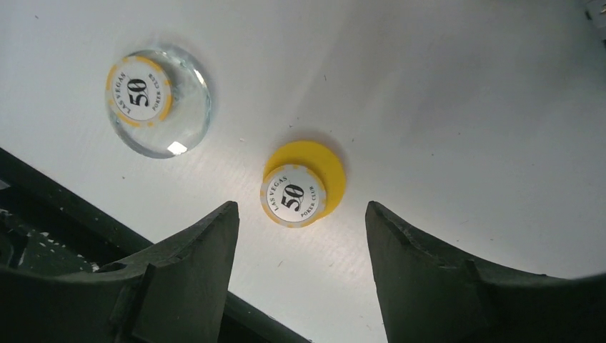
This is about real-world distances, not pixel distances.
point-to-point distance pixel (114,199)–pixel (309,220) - 13.5 cm
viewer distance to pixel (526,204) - 17.8 cm
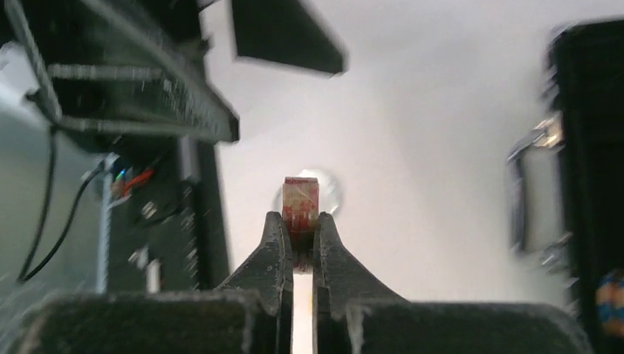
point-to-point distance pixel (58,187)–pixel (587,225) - 60.8 cm
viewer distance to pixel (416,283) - 30.4 cm
